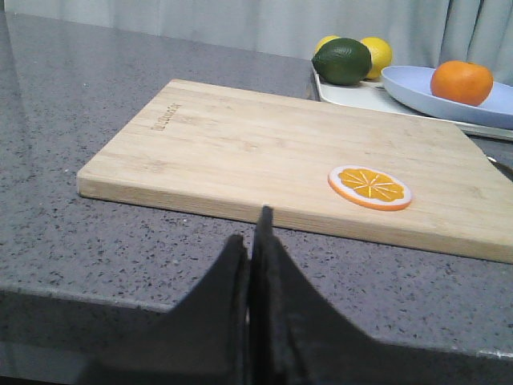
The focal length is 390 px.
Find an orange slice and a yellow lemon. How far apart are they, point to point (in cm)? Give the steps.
Orange slice: pixel (369, 188), depth ~ 27.6 cm
Yellow lemon: pixel (381, 54), depth ~ 61.8 cm
Gap across the image ~ 22.9 cm
Depth gap = 61.8 - 27.6 = 34.2 cm
Total distance = sqrt(gap across the image**2 + depth gap**2) = sqrt(22.9**2 + 34.2**2) = 41.2 cm
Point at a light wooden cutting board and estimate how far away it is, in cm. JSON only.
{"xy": [209, 150], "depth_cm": 30.3}
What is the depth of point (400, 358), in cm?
6.4
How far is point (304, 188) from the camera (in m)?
0.27
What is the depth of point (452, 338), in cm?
19.3
